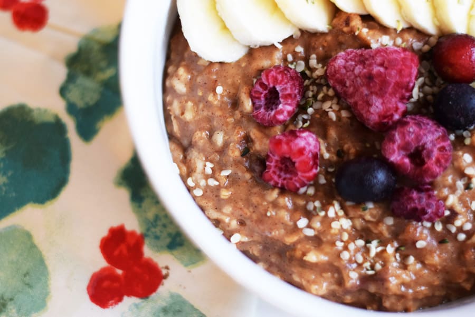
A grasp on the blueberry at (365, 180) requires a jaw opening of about 1.5 cm.
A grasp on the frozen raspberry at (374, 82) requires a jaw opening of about 1.9 cm.
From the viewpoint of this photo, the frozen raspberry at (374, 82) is 18.6 cm away.
